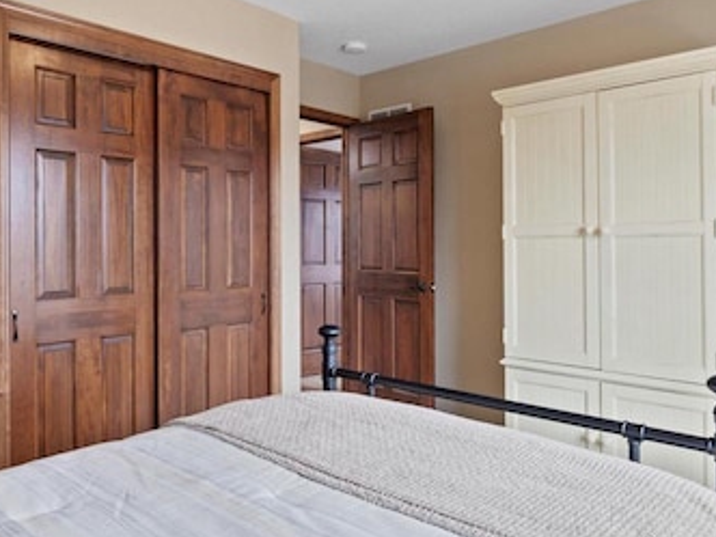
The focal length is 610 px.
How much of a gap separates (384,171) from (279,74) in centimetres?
104

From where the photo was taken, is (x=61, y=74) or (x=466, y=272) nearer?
(x=61, y=74)

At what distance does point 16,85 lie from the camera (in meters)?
2.54

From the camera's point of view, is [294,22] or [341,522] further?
[294,22]

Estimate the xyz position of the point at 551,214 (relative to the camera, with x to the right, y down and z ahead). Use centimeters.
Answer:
(98, -28, 299)

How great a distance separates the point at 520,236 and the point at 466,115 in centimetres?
117

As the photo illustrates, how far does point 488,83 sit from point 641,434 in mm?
2756

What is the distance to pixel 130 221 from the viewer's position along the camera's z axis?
2.91 m

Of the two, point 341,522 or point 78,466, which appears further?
point 78,466

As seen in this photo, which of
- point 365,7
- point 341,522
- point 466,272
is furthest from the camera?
point 466,272

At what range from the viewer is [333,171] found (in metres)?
6.03

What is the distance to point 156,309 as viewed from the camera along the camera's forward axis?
300 centimetres

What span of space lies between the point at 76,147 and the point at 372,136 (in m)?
2.02

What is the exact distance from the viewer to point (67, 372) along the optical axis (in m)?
2.73

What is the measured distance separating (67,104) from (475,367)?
270 centimetres

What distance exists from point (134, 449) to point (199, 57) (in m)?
2.10

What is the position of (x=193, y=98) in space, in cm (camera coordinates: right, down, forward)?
(-82, -87, 311)

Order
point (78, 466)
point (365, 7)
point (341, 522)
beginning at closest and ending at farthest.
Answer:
point (341, 522)
point (78, 466)
point (365, 7)

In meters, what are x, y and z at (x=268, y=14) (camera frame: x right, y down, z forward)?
(-0.48, -1.42, 3.35)

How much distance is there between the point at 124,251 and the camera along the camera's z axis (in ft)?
9.49

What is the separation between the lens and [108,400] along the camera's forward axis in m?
2.86

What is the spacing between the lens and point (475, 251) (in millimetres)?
3883

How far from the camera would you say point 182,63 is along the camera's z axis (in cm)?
301
